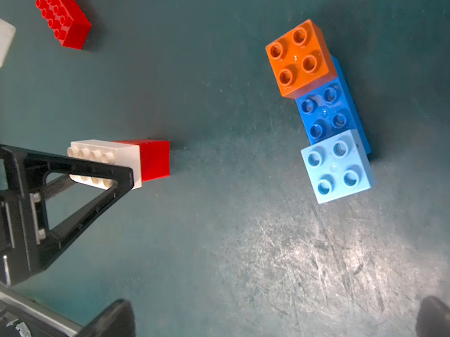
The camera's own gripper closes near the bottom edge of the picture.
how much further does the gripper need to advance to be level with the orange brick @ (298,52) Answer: Roughly 0.116 m.
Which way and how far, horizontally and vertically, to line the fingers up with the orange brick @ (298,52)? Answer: Right 0.018 m, up 0.061 m.
